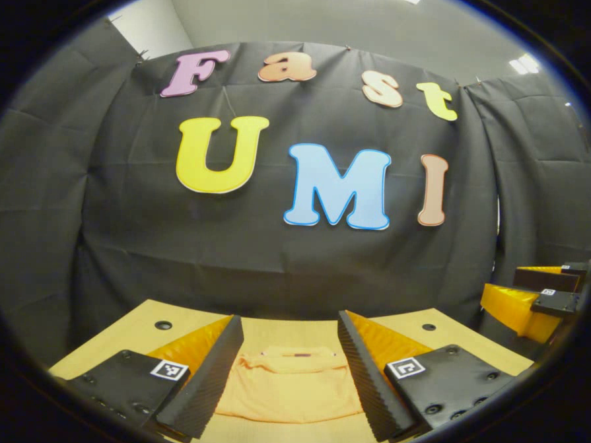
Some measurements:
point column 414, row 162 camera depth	31.2 inches
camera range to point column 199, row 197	29.6 inches
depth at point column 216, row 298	29.0 inches
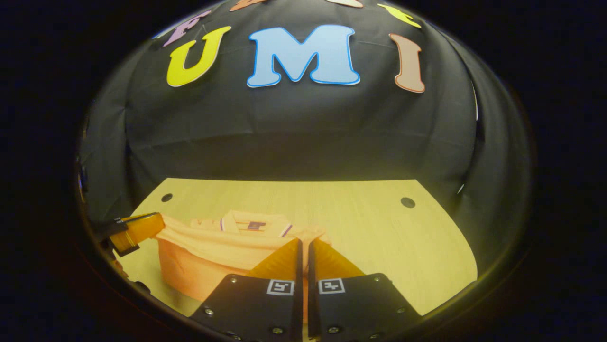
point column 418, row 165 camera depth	19.3 inches
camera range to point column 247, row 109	16.3 inches
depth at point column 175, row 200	15.4 inches
